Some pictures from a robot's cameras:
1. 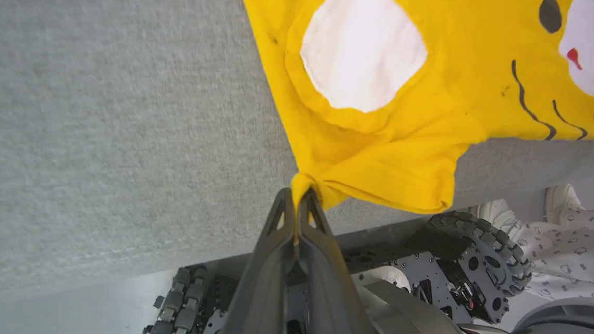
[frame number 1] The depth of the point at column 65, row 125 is 111 millimeters.
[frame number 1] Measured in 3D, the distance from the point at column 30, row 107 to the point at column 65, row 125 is 15 millimeters.
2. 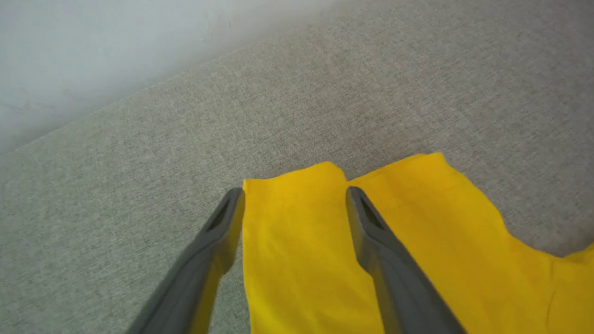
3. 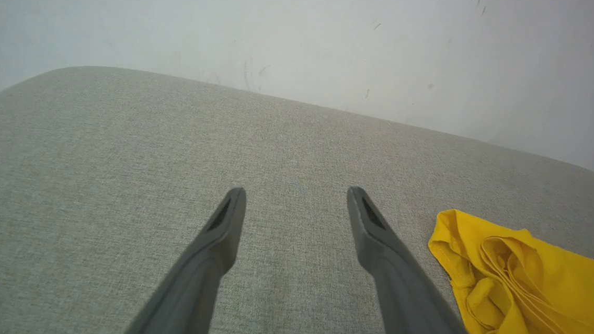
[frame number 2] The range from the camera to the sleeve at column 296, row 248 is 140 millimeters.
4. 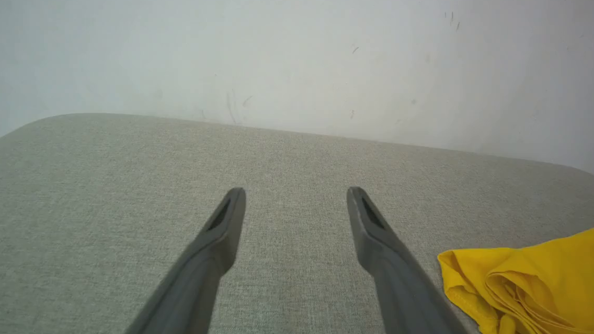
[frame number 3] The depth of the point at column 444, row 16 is 452 millimeters.
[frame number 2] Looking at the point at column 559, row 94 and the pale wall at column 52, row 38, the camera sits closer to the point at column 559, row 94.
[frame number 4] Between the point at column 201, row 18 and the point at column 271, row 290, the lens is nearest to the point at column 271, row 290.
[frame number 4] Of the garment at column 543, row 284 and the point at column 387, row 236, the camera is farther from the garment at column 543, row 284.
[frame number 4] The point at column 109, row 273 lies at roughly 193 millimeters from the camera.
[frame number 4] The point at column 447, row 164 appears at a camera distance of 384 millimeters.
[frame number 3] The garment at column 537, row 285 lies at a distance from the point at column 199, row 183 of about 276 millimeters.
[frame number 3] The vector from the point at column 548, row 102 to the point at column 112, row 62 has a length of 981 millimeters.
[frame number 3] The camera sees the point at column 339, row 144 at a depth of 323 millimeters.
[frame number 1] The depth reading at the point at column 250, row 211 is 158 millimeters.
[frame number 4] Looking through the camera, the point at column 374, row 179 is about 324 millimeters away.
